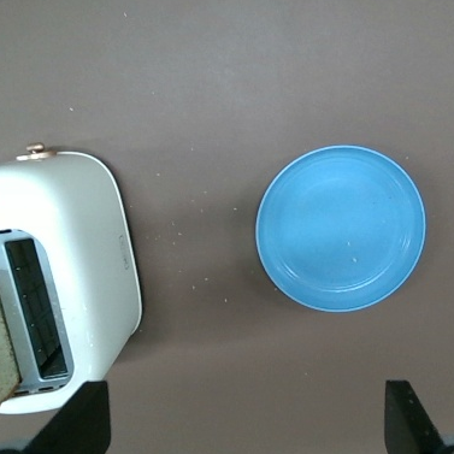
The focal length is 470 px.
Q1. Hit the blue plate at (x=340, y=223) sideways toward the nearest side edge of the frame. Which way is that, right or left?
A1. Right

Q2. Suppose a half-photo thumbnail must include the toaster. Which half, right or left, should it show?
A2. Left

Q3. Reading the camera's view from left to right, is the gripper reached before the toaster?
A3. No

